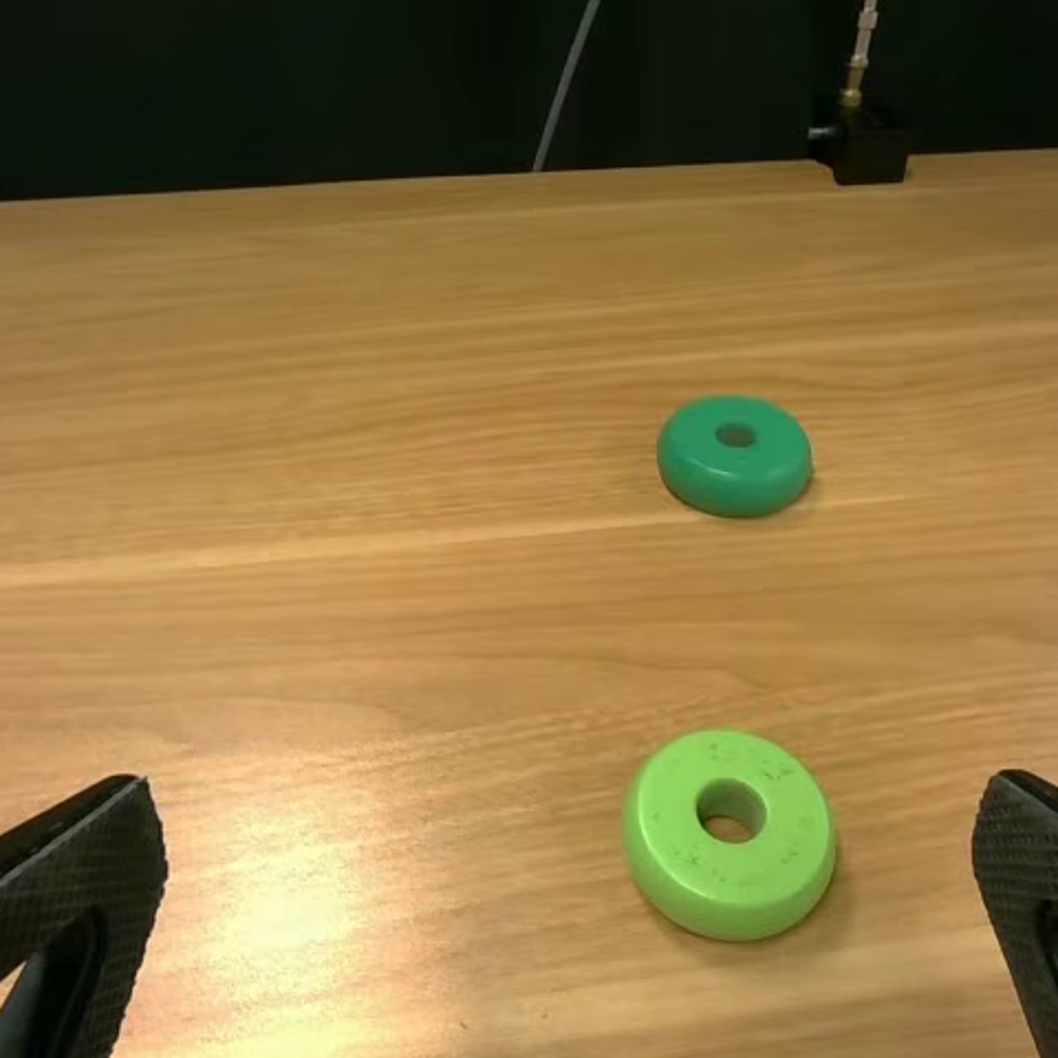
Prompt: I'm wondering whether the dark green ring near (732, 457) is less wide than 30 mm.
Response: No.

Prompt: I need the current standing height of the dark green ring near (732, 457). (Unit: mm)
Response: 20 mm.

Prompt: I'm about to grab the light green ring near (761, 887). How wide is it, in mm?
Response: 49 mm.

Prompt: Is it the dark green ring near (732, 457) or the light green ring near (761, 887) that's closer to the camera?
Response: The light green ring.

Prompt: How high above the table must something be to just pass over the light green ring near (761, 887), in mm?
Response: 20 mm.

